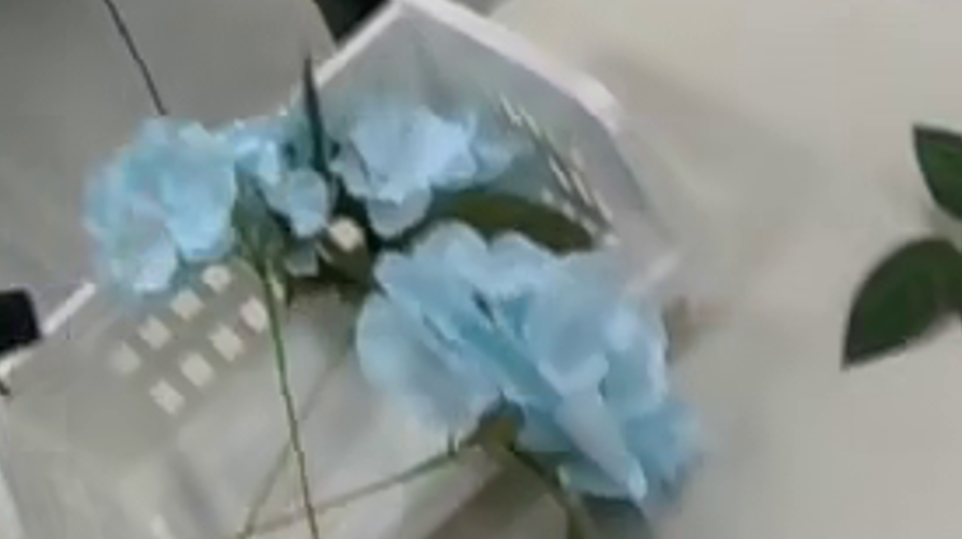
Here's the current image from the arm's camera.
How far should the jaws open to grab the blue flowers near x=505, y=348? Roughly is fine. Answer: 9 centimeters.
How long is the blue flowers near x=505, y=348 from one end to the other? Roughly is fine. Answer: 16 centimeters.
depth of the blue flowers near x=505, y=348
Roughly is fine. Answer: 60 centimeters.
